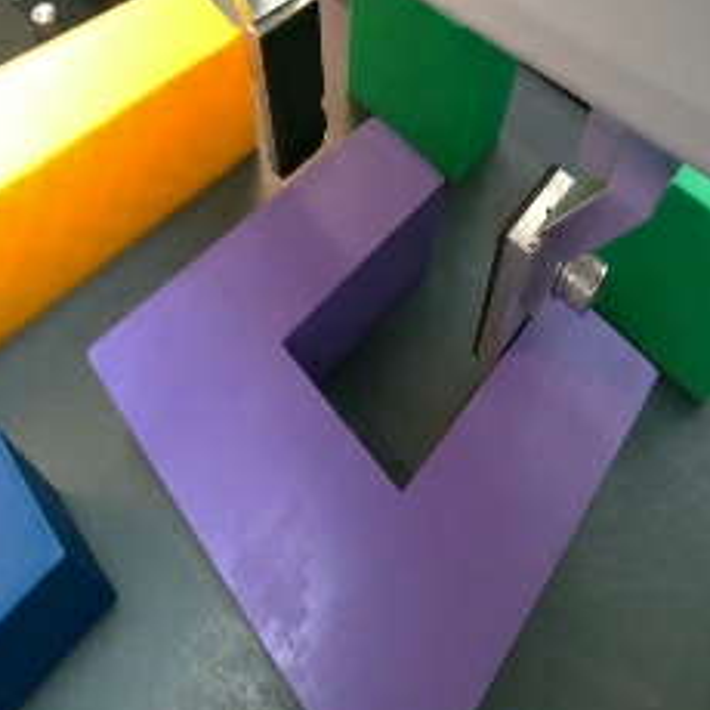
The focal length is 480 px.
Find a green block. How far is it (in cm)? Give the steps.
Pixel: (436, 81)
Opposite edges: (351, 35), (499, 130)
Apparent size = √((499 - 351)² + (130 - 35)²) = 176 px
True size ≈ 6.5 cm
Depth = focal length × true size / apparent size = 480 × 6.5 / 176 = 17.7 cm
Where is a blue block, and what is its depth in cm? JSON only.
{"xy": [38, 588], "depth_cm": 9.2}
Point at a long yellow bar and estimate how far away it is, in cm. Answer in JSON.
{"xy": [87, 140], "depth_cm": 13.6}
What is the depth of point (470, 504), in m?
0.10
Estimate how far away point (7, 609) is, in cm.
8.9
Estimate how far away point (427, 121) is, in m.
0.18
